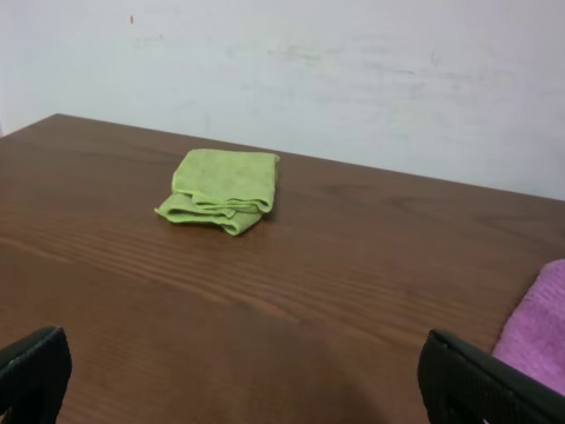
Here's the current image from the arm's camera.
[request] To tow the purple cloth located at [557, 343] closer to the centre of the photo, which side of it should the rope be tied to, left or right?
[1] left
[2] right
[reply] 1
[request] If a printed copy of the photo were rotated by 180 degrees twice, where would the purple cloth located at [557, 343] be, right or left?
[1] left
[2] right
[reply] 2
